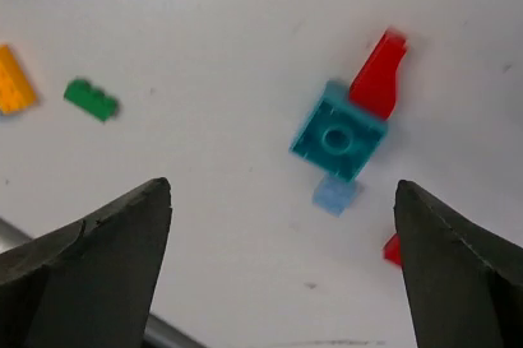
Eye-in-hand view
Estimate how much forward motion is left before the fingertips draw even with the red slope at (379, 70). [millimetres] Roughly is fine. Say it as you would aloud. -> Sixty-eight millimetres.
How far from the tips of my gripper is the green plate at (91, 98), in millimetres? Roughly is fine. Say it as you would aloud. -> One hundred forty millimetres.
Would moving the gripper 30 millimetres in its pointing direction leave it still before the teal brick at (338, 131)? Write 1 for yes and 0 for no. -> 1
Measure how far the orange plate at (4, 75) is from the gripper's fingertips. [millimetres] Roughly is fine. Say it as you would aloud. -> One hundred seventy-five millimetres.
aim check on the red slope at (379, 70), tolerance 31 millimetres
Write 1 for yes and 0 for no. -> 0
